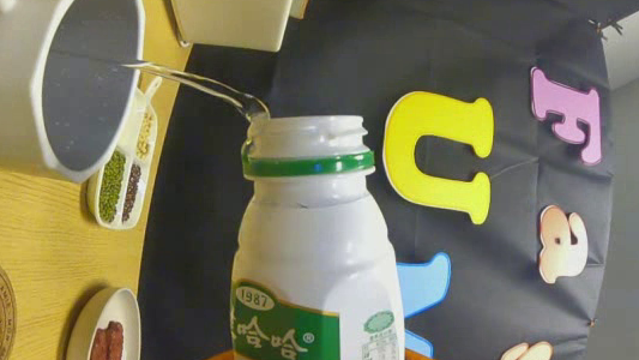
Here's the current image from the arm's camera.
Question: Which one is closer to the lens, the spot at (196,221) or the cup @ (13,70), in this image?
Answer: The cup @ (13,70), by the look of it.

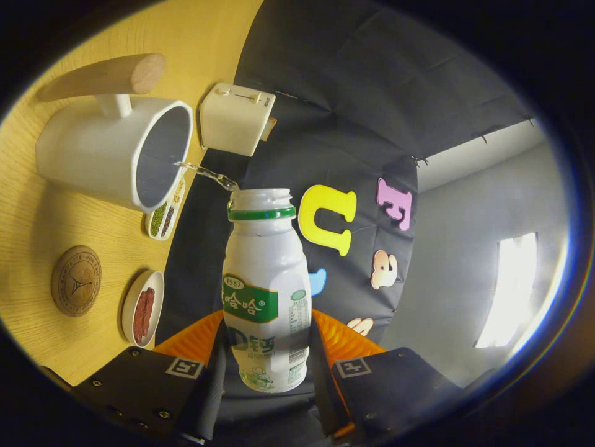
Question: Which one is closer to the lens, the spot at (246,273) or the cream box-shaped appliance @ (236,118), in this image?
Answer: The spot at (246,273), by the look of it.

